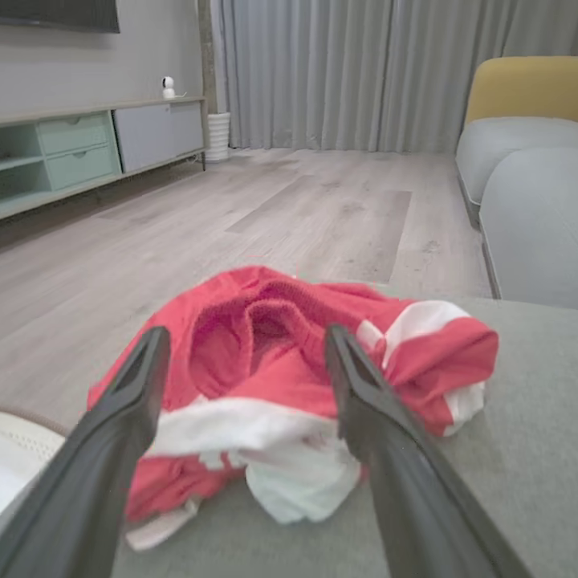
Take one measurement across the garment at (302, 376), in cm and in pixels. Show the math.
Physical size ≈ 14.4 cm
Edges: (287, 275), (325, 517)
Size in pixels = √((325 - 287)² + (517 - 275)²) = 245 px
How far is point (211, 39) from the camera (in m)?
2.983
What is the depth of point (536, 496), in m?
0.196
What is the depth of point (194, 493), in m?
0.200
